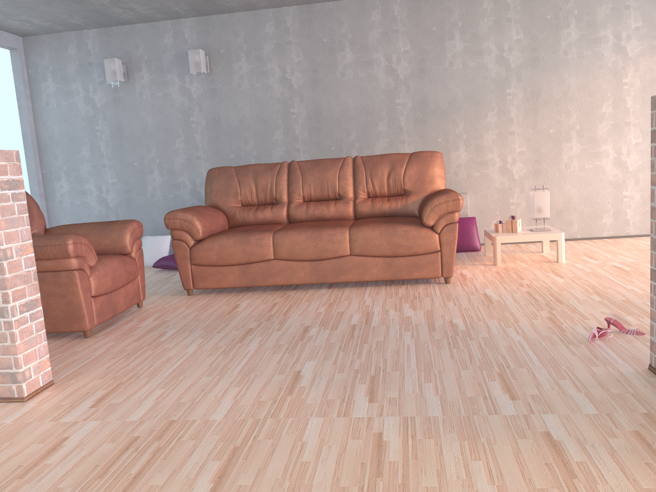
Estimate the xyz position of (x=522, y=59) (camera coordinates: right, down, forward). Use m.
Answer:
(1.84, -1.77, 5.37)

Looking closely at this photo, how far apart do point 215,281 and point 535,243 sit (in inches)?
124

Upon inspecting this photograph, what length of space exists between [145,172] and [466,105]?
11.0 ft

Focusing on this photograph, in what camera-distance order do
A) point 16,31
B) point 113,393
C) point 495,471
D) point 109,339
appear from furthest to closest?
1. point 16,31
2. point 109,339
3. point 113,393
4. point 495,471

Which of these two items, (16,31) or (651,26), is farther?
(16,31)

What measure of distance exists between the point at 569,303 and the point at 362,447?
2.00 meters

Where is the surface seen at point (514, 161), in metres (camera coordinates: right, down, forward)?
(1.81, -0.82, 5.51)

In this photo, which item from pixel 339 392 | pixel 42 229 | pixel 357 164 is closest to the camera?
pixel 339 392

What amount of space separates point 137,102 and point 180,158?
727 millimetres

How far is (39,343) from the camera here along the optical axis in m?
2.52

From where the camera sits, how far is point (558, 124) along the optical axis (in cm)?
541

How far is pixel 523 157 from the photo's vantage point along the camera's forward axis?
18.0 ft

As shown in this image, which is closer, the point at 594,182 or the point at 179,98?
the point at 594,182

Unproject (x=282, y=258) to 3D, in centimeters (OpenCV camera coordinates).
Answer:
(-33, 9, 414)

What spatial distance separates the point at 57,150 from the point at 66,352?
371cm

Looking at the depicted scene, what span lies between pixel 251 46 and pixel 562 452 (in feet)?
16.3

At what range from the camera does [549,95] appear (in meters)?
5.39

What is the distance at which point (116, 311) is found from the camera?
3.63 metres

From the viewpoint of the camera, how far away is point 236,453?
182 cm

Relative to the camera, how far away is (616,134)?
536 centimetres

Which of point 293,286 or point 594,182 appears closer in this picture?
point 293,286

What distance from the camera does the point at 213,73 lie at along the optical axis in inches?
227

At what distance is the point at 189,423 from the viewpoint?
2.07 m
